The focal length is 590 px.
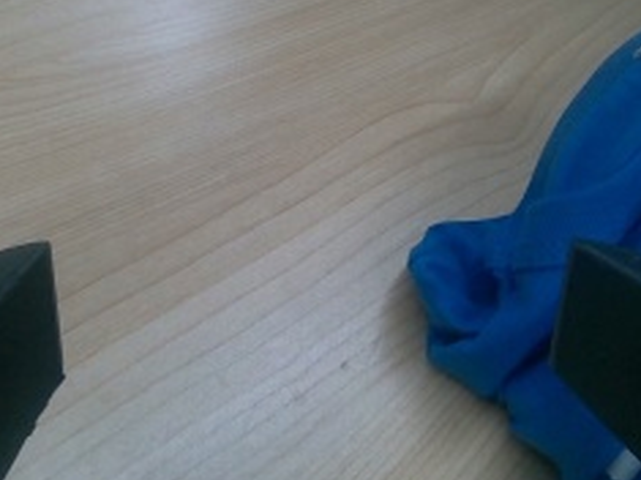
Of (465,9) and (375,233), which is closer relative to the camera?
(375,233)

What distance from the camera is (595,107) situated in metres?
0.168

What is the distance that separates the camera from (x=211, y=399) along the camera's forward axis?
16.5cm

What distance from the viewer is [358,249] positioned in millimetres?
205

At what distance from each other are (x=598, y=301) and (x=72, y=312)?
14.0cm

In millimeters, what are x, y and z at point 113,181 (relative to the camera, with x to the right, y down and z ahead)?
(-73, -21, 200)

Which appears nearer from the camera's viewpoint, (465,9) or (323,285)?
(323,285)

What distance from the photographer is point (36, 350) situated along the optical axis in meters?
0.081

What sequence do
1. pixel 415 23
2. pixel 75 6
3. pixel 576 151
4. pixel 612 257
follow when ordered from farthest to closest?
pixel 415 23
pixel 75 6
pixel 576 151
pixel 612 257

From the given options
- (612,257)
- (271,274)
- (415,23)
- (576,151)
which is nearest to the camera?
(612,257)

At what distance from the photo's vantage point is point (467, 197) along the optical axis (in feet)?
0.747

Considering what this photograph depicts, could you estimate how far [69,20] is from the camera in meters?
0.243

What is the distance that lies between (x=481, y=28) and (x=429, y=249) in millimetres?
152

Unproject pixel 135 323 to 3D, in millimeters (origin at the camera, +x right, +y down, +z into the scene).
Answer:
(-56, 25, 173)

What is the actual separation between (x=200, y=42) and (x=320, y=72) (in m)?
0.053

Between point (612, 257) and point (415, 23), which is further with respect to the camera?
point (415, 23)

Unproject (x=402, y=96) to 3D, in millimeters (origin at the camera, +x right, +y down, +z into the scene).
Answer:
(33, -60, 253)

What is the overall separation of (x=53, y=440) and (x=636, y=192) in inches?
6.28

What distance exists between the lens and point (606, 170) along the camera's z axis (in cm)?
15.4

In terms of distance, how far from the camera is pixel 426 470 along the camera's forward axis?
167 mm

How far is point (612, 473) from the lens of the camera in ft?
0.486

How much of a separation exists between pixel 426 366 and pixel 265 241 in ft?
0.212
